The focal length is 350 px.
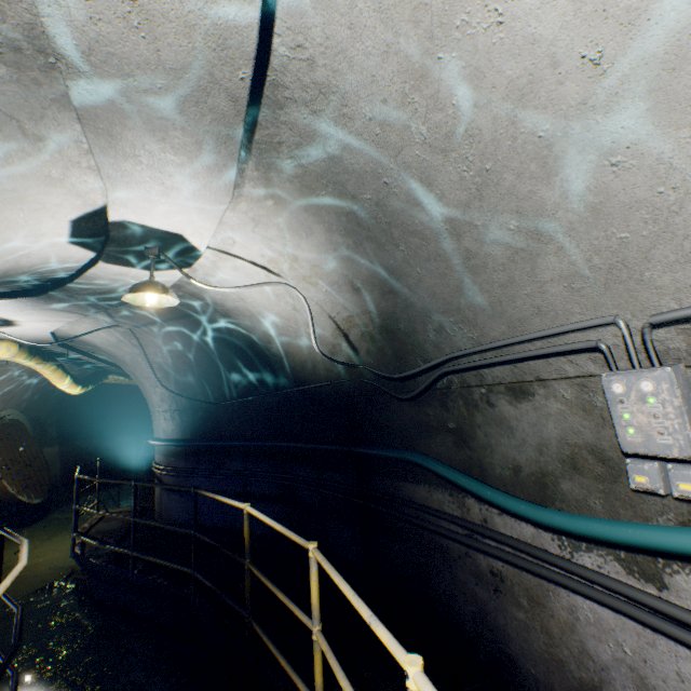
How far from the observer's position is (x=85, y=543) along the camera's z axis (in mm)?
6156

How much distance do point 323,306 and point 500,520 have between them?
2525mm

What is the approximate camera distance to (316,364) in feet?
14.8

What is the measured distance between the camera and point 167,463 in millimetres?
6805

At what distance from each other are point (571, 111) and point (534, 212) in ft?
1.50

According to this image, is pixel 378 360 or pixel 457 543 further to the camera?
pixel 378 360

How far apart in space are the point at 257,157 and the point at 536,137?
1.66m

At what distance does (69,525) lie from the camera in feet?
34.8

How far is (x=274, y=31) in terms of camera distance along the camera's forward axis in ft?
5.09

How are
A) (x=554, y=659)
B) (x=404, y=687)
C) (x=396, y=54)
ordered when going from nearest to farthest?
(x=396, y=54) < (x=554, y=659) < (x=404, y=687)

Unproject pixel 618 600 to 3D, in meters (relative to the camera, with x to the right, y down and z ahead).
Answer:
(1.42, 1.33, 1.80)

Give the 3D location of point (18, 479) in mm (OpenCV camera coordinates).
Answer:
(-8774, 3611, 9281)

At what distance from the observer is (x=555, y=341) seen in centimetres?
202

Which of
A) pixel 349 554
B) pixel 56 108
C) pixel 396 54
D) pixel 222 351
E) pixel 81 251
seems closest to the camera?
pixel 396 54

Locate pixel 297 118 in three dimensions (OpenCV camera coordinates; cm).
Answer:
(-27, -129, 197)

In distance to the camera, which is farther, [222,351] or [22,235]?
[222,351]

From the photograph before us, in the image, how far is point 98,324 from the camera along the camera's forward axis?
5859mm

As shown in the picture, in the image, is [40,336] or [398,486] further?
[40,336]

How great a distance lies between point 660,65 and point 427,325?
6.45ft

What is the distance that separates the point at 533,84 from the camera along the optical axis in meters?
1.38

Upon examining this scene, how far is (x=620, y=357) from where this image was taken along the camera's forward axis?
1.75 metres

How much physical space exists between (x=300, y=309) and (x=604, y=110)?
3.17m

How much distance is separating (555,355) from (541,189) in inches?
37.5
